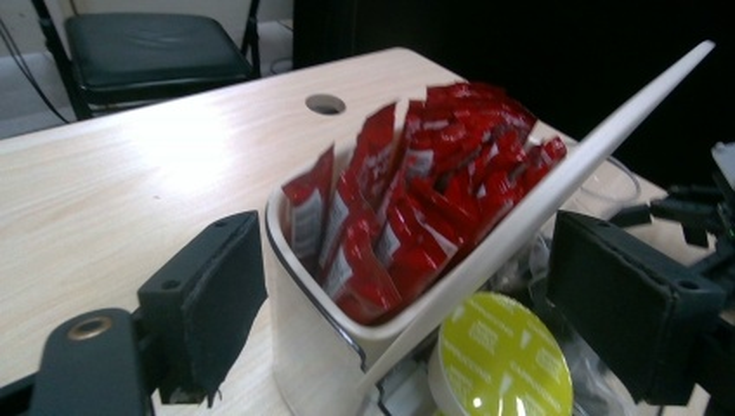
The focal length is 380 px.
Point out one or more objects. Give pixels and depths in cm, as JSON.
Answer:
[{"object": "yellow pod", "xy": [503, 364], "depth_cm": 13.2}, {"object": "red packets", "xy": [416, 200], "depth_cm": 13.1}]

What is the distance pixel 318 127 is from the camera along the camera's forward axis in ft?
1.377

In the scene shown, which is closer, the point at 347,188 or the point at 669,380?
the point at 669,380

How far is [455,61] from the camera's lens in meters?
1.090

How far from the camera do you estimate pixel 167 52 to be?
923 millimetres

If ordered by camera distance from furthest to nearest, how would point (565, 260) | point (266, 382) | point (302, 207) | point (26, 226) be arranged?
point (26, 226)
point (266, 382)
point (302, 207)
point (565, 260)

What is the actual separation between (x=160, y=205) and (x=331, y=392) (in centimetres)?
23.1

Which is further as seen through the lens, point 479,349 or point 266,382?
point 266,382

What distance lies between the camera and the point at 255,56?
103.1 cm

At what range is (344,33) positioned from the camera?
1377mm

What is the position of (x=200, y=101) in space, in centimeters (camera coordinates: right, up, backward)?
(-18.4, 11.8, -41.2)

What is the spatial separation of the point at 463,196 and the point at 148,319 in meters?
0.109

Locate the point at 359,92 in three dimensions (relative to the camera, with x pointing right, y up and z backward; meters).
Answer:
(-0.011, 0.152, -0.494)

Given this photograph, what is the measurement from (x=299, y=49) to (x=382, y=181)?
1.290m

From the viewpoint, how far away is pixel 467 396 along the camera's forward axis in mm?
122

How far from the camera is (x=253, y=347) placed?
0.235 metres

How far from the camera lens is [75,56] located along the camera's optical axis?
86.2 cm
